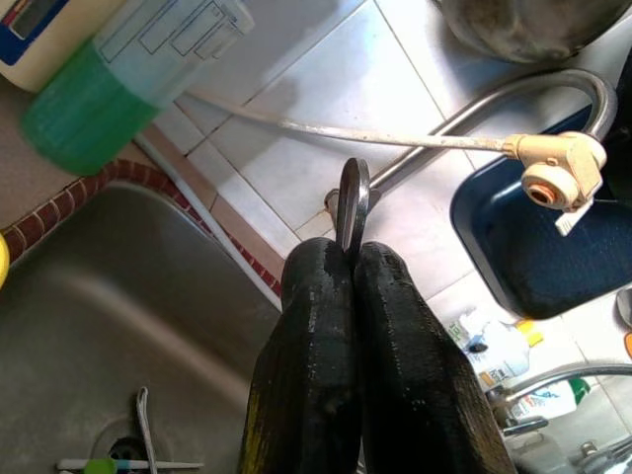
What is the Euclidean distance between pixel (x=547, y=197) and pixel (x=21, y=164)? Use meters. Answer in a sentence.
The actual distance between pixel (x=547, y=197) and pixel (x=21, y=164) is close to 0.371 m.
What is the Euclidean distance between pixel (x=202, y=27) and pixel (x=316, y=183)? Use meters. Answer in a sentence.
The actual distance between pixel (x=202, y=27) and pixel (x=316, y=183) is close to 0.272 m.
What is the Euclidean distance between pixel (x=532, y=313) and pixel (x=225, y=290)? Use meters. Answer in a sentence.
The actual distance between pixel (x=532, y=313) and pixel (x=225, y=290) is close to 0.431 m.
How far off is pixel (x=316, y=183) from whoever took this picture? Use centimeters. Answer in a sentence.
Seen from the camera, pixel (x=316, y=183) lies at a depth of 49.5 cm.
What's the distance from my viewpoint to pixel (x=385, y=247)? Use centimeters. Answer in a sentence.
Along the camera's viewing axis, pixel (x=385, y=247) is 9.2 cm out.
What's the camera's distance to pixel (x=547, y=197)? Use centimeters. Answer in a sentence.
Pixel (x=547, y=197) lies at roughly 30.8 cm from the camera.
